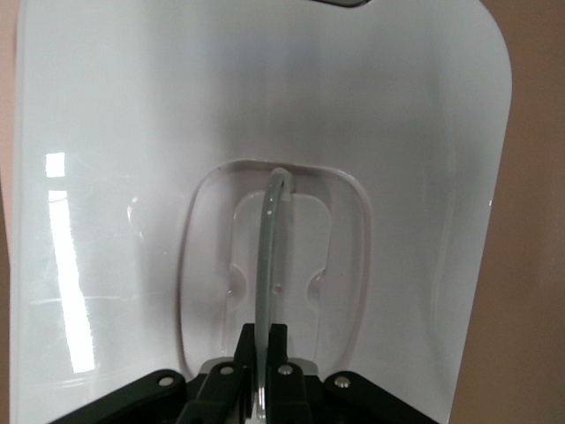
### As seen in the photo, which lies farther from the camera: the spot at pixel 88,60 or the lid at 397,132?
The lid at 397,132.

### What's the distance to the spot at pixel 192,220 from the camera position (mm)?
181 millimeters.

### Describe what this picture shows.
A black gripper is at a thin, pale handle-like piece in the recessed middle of a glossy white panel, with a plain brownish surface behind it.

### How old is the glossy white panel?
Can't tell from the photo.

### Between the spot at pixel 450,208 and the lid at 397,132, how far is it (mm)?
62 millimeters.

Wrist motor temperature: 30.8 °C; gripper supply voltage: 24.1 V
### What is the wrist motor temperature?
The wrist motor temperature is 30.8 °C.

